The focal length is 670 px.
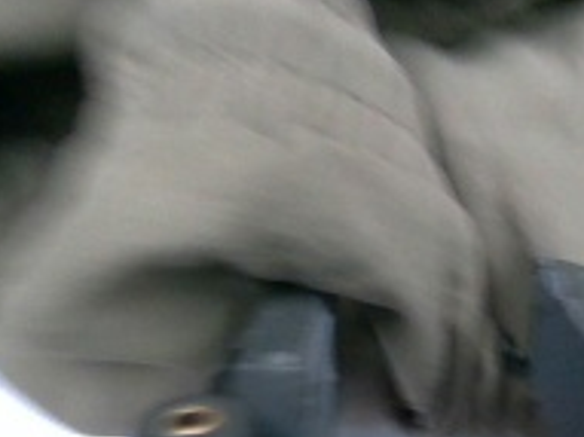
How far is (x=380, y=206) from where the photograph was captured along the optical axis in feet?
0.307

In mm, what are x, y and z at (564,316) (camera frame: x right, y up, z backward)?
(36, -13, -84)

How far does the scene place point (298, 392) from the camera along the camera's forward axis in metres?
0.075

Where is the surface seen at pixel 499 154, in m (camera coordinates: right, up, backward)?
(0.041, 0.013, -0.128)

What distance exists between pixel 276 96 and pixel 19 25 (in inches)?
1.76

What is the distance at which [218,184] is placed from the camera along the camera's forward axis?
0.090 metres

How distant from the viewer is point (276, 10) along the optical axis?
99 mm

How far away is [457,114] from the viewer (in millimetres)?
134

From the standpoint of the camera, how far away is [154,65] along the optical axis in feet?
0.316

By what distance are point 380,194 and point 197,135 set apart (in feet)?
0.086

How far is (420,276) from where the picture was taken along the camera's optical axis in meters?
0.096

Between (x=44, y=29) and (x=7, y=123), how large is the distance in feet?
0.100

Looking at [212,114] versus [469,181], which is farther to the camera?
[469,181]

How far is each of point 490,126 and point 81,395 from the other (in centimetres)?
9.2

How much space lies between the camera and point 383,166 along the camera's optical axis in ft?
0.313

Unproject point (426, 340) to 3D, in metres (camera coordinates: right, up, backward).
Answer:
(0.021, -0.019, -0.099)

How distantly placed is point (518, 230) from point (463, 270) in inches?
0.86

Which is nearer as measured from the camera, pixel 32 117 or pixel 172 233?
pixel 172 233

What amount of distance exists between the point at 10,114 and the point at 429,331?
91 millimetres

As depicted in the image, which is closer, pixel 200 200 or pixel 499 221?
pixel 200 200

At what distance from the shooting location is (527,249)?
117 millimetres
